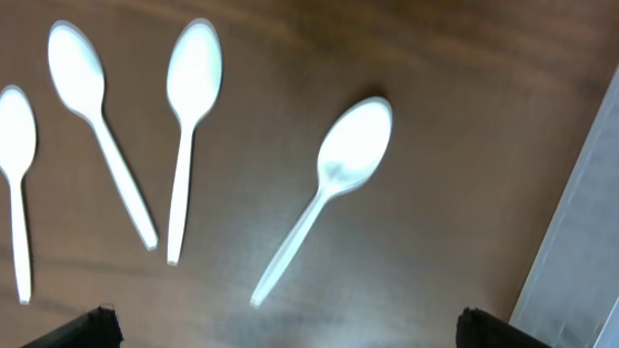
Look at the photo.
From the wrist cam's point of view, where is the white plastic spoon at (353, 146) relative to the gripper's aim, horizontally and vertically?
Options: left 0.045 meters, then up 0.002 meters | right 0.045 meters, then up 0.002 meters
right 0.045 meters, then up 0.002 meters
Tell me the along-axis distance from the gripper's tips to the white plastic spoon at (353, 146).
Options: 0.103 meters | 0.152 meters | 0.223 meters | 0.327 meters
0.152 meters
